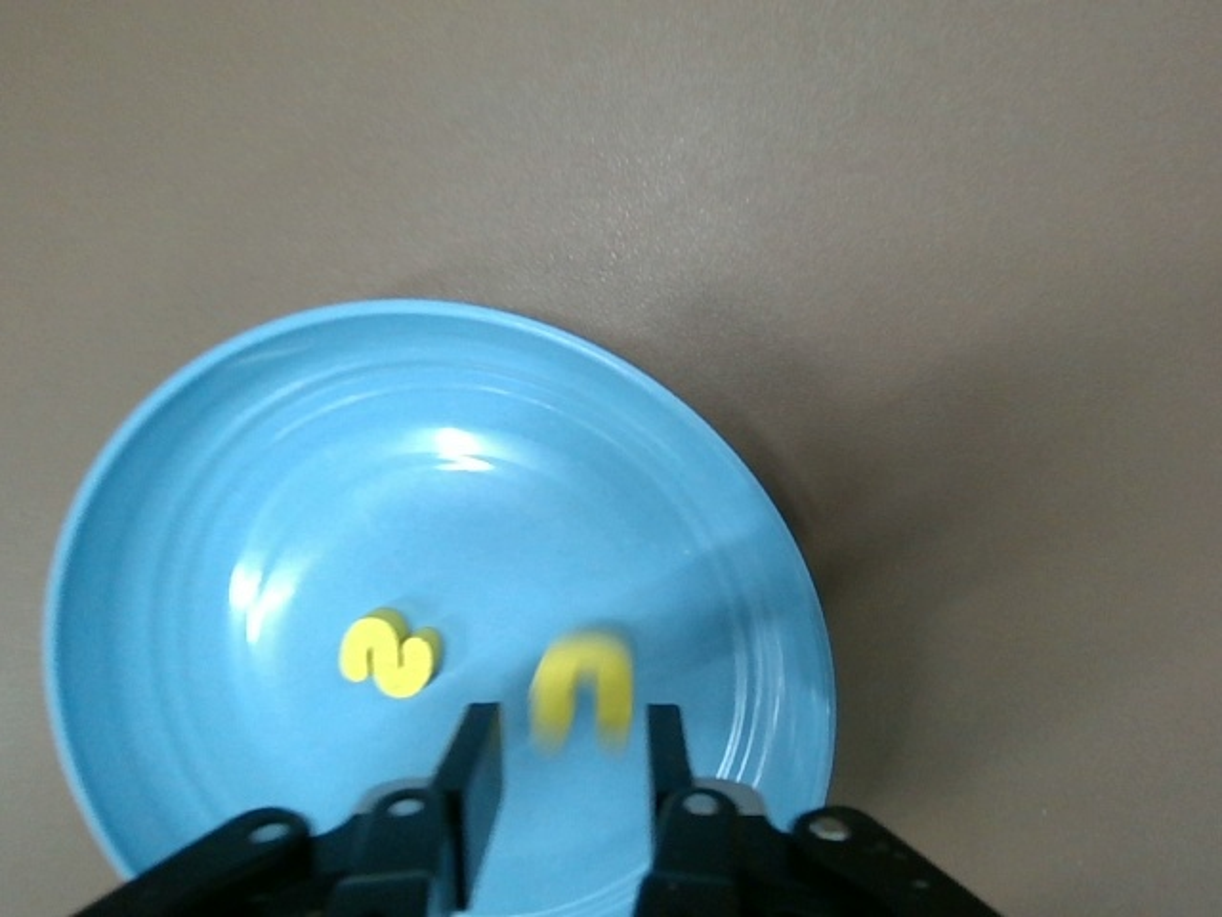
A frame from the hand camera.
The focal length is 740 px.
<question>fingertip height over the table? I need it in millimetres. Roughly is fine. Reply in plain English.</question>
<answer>The drop is 38mm.</answer>
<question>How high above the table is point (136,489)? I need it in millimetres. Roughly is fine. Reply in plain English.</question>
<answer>It's 19mm up.</answer>
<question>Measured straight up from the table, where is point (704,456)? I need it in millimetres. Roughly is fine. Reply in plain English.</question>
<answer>Its height is 20mm.</answer>
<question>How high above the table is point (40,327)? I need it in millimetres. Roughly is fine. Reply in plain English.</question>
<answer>It's 0mm up.</answer>
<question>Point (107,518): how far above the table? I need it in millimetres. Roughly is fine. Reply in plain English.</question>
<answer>Its height is 22mm.</answer>
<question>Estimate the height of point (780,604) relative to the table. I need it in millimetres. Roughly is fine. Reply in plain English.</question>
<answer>Its height is 17mm.</answer>
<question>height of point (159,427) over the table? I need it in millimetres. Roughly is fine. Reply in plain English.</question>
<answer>It's 23mm up.</answer>
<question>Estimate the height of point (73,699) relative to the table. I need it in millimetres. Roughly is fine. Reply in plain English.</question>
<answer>Its height is 25mm.</answer>
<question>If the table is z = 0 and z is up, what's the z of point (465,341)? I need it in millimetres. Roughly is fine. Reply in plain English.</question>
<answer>It's 18mm up.</answer>
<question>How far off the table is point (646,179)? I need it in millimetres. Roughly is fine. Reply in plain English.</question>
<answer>Its height is 0mm.</answer>
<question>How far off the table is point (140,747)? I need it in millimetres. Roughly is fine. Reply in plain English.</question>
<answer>Its height is 17mm.</answer>
